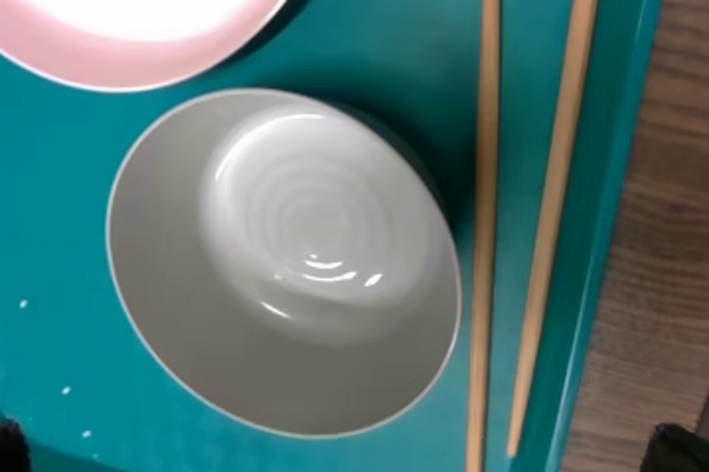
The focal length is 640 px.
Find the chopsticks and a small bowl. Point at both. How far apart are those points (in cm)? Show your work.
Chopsticks: at (486, 226), depth ~ 21.8 cm
Small bowl: at (289, 267), depth ~ 24.9 cm
Difference across the image ~ 7.1 cm
Depth difference = 24.9 - 21.8 = 3.1 cm
Distance = sqrt(difference across the image**2 + depth difference**2) = sqrt(7.1**2 + 3.1**2) = 7.7 cm
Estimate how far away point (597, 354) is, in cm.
22.8
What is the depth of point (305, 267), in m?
0.247
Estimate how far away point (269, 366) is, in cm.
24.1
